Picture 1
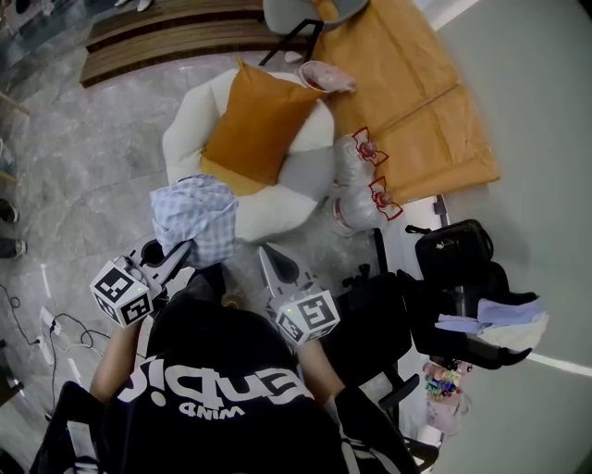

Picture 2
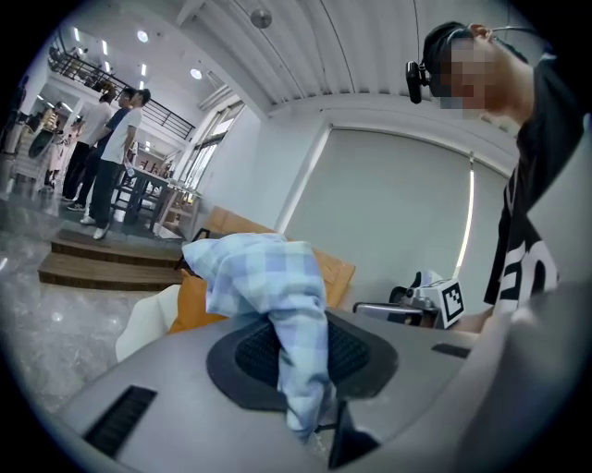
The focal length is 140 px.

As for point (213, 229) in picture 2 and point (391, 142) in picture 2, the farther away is point (213, 229) in picture 2.
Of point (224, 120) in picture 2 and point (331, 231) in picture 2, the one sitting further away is point (224, 120) in picture 2.
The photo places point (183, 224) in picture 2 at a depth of 6.9 feet.
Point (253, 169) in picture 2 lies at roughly 5.8 feet from the camera.
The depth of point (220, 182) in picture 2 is 6.9 feet.
